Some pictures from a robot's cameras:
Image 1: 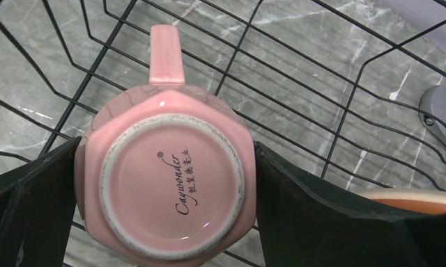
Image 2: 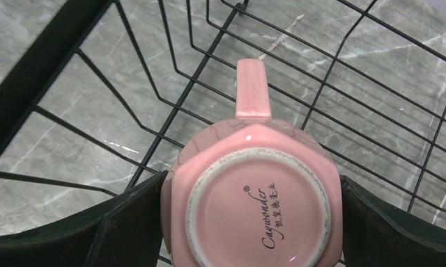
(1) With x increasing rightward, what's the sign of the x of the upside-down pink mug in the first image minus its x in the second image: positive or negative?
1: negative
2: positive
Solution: 1
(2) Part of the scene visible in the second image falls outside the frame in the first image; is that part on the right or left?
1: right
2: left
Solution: 2
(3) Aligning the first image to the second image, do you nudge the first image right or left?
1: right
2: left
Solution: 1
